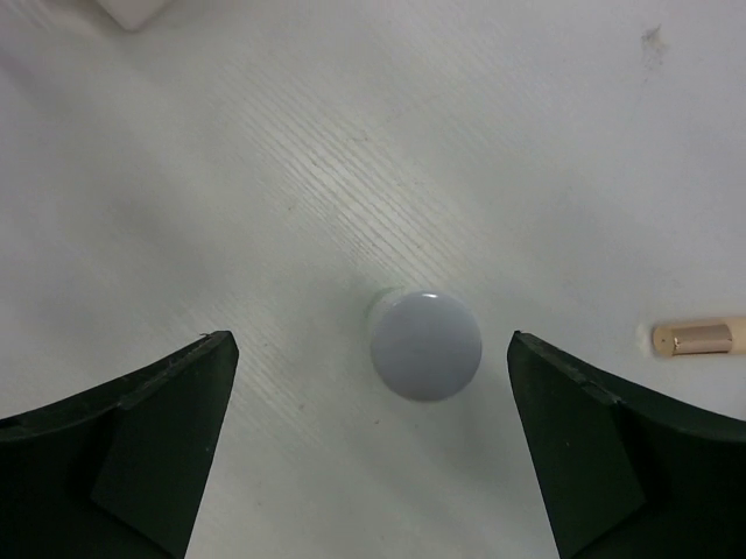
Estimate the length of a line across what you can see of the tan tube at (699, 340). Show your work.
Actual span ≈ 1.7 cm
Edge pixels: (698, 320), (700, 354)
Span in pixels = √((700 − 698)² + (354 − 320)²) = 34 px
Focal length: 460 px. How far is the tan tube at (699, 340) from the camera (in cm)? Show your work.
Distance from the camera = focal length × actual span ÷ span in pixels = 460 × 1.7 ÷ 34 = 23.0 cm
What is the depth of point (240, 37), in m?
0.234
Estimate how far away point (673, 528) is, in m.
0.068
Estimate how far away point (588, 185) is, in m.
0.236
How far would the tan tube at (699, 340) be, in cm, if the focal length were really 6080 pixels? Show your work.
Distance from the camera = focal length × actual span ÷ span in pixels = 6080 × 1.7 ÷ 34 = 304.0 cm
